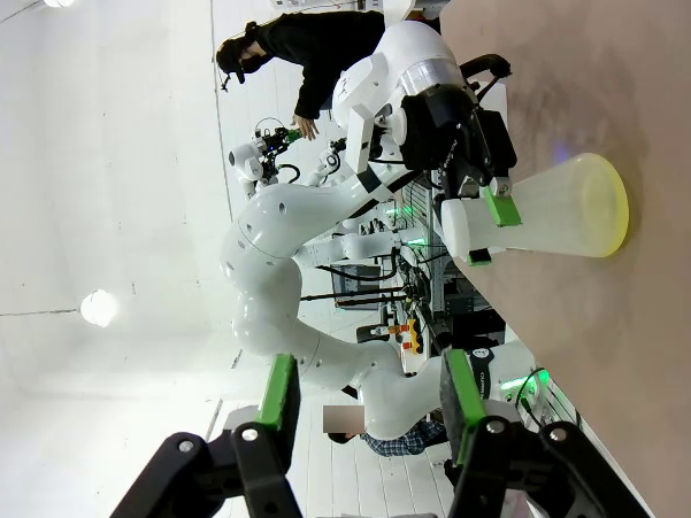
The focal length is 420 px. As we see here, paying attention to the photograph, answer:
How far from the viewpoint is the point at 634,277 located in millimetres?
326

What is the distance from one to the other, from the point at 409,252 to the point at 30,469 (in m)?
3.931

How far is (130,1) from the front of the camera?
10.690 ft

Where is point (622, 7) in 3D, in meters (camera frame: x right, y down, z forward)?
(0.251, -0.231, 0.268)

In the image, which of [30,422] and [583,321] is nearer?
[583,321]

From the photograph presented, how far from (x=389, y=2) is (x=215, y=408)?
366.7cm

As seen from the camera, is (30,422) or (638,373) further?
(30,422)

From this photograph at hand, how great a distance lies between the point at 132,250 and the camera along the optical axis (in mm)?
4189

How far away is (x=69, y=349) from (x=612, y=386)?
561.0cm

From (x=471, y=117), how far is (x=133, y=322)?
4.977 m

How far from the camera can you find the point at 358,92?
48.5 cm

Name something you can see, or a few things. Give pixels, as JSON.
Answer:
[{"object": "flask", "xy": [565, 208]}]

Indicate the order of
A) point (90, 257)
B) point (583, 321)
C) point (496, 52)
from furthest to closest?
point (90, 257)
point (496, 52)
point (583, 321)

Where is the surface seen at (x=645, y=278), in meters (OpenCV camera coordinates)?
(0.272, 0.017, 0.309)

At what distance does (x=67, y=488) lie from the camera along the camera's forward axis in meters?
2.652

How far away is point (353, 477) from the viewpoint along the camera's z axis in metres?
2.992

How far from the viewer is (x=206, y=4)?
11.014ft

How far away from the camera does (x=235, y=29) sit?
3.480 m
